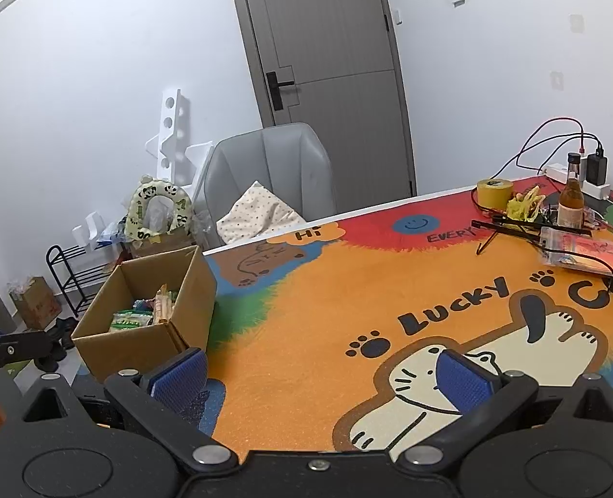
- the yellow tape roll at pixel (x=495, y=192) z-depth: 63.3 centimeters
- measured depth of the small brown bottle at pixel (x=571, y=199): 49.7 centimeters
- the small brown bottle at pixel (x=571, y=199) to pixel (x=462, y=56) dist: 101.6 centimeters
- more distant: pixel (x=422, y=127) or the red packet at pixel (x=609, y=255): Pixel (x=422, y=127)
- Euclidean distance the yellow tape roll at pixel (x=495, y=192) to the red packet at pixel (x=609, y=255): 27.3 centimeters
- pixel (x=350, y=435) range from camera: 30.8 centimeters
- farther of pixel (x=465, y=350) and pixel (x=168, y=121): Pixel (x=168, y=121)
